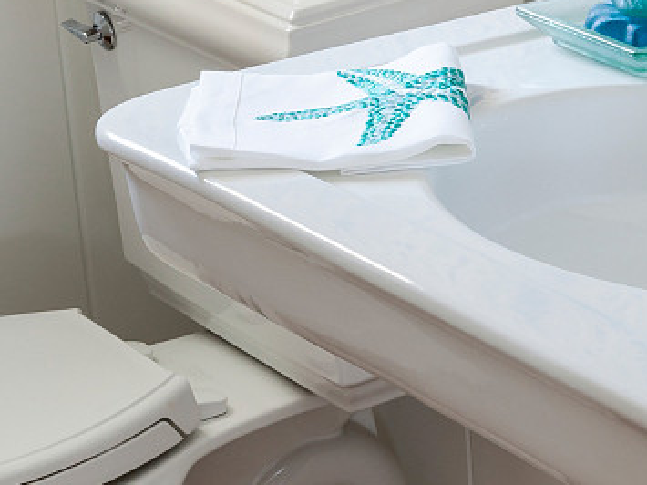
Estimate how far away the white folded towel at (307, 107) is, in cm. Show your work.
Edges: (178, 137), (469, 101)
Actual size ≈ 17.9 cm
Size in pixels = √((469 − 178)² + (137 − 101)²) = 293 px
Focal length ≈ 2160 px
Depth = focal length × actual size / size in pixels = 2160 × 17.9 / 293 = 132.0 cm
